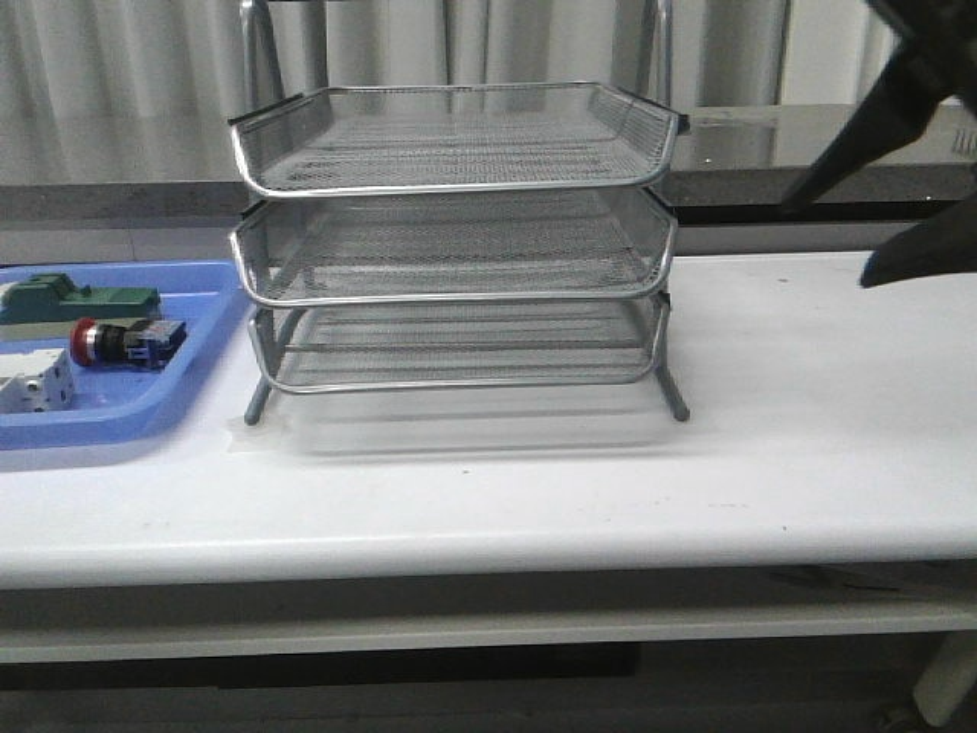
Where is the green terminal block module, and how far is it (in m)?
(48, 309), 0.625 m
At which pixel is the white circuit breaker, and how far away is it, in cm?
(41, 382), 49.2 cm
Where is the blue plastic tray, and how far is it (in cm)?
(115, 406), 53.7 cm
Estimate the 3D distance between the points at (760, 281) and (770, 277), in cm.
2.1
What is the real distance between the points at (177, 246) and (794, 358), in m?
0.642
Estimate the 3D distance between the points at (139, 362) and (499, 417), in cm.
28.3
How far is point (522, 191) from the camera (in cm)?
42.7
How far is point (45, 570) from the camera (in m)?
0.385
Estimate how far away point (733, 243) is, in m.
0.835
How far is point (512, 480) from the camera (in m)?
0.439
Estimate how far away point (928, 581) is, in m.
0.573
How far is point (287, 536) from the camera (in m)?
0.394
